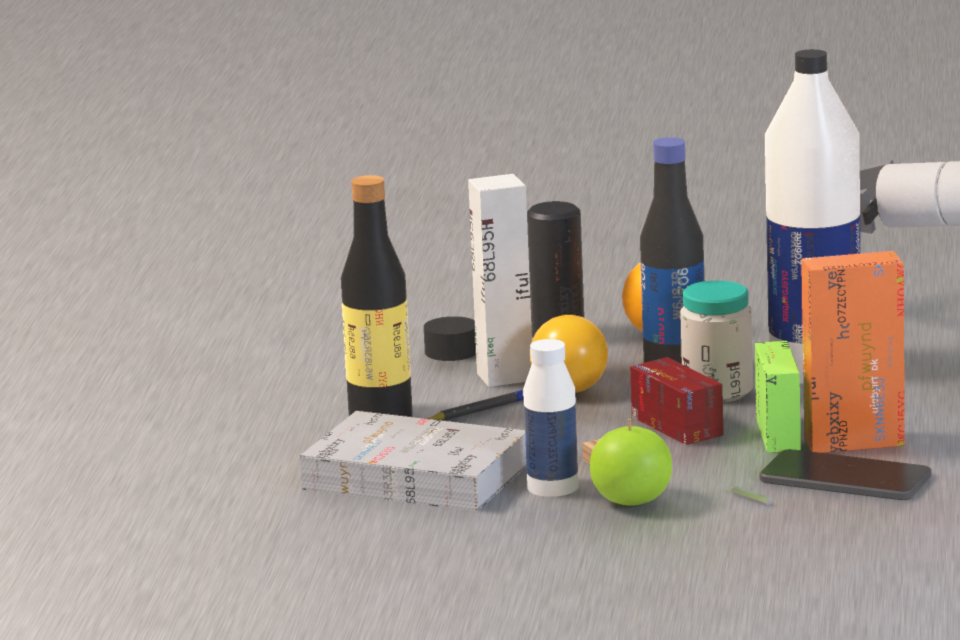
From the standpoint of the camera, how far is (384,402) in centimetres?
346.1

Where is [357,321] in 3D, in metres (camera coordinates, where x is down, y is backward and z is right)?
(0.001, -3.439, -0.113)

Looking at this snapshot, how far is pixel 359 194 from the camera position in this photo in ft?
11.195

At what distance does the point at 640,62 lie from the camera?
182.50 inches

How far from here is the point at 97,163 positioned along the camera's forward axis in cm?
432.1

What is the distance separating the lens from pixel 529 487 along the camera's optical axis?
330.0 centimetres

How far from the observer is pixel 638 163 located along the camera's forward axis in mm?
4229

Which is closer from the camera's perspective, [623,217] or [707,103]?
[623,217]

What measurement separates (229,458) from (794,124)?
606mm

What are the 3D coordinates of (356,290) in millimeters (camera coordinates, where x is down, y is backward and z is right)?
(-27, -3429, -113)

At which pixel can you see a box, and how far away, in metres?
[677,400], 3.387 metres

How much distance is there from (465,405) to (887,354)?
1.343 feet

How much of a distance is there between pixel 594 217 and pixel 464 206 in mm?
153

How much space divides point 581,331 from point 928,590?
558 mm

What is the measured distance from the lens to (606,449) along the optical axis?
3236 mm

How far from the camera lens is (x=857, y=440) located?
335.9 cm

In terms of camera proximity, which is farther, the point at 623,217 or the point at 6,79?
the point at 6,79

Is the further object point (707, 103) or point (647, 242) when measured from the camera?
point (707, 103)
